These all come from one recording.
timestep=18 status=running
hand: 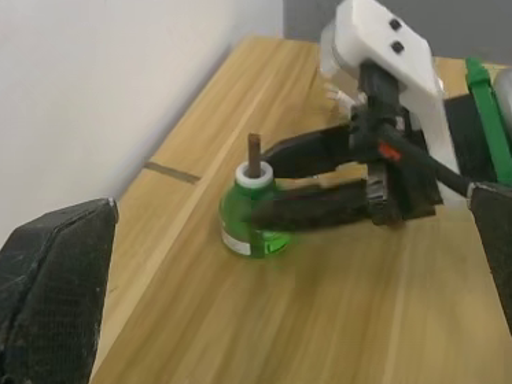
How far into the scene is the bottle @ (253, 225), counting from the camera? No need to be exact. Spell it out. thirty-one centimetres
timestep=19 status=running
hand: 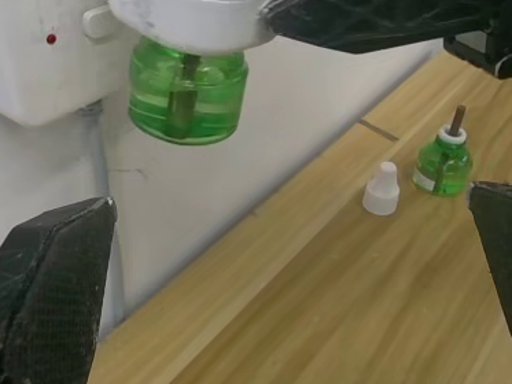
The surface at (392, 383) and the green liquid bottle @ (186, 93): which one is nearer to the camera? the green liquid bottle @ (186, 93)
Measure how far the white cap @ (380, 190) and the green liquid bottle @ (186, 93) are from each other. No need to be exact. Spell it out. twenty-eight centimetres
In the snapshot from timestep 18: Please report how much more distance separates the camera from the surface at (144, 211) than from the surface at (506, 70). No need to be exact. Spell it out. ten centimetres
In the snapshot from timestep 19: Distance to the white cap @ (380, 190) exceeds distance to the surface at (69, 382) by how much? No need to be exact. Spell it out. thirty-five centimetres
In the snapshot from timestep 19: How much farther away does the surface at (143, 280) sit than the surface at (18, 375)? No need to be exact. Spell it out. thirty-one centimetres
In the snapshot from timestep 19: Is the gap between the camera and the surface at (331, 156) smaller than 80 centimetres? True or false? true
